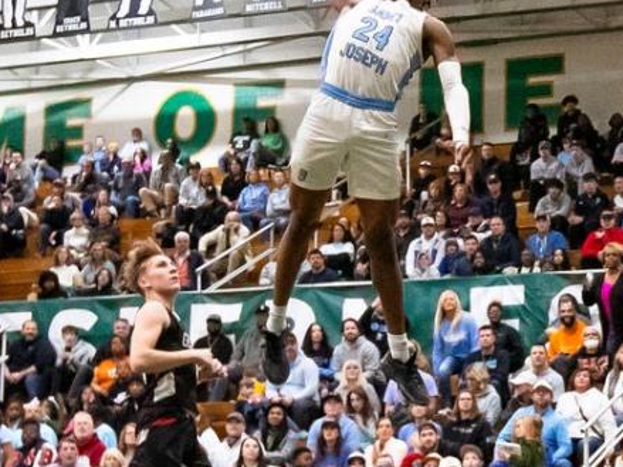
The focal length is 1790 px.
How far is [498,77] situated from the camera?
3089 cm

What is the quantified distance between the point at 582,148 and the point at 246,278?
5457 millimetres

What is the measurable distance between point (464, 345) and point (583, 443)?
2011mm

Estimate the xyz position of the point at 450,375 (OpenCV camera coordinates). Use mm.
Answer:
(1366, 1394, 17602)

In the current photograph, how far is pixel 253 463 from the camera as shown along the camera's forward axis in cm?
1667

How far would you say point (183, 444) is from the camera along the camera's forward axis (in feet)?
27.4

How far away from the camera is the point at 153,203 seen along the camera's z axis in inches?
1068

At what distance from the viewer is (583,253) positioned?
20.3 meters

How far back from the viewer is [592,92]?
30056mm

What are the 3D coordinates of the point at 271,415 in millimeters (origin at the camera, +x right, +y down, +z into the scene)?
(-379, 1740, 17227)

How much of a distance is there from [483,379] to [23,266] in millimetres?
11484

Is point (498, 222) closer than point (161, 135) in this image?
Yes

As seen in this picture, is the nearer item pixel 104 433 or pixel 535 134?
pixel 104 433

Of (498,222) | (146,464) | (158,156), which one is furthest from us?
(158,156)

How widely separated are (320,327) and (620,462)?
3.94 m

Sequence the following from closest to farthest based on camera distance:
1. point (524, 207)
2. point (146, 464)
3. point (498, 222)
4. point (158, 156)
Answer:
point (146, 464), point (498, 222), point (524, 207), point (158, 156)

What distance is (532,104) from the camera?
2894cm

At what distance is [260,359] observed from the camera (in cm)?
1879

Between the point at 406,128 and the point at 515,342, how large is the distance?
12605 mm

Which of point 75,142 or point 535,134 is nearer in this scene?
point 535,134

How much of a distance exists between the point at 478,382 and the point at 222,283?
547cm

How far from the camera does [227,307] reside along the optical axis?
19.8 metres

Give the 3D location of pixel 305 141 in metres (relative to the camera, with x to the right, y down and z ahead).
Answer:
(-0.03, -0.44, 8.53)
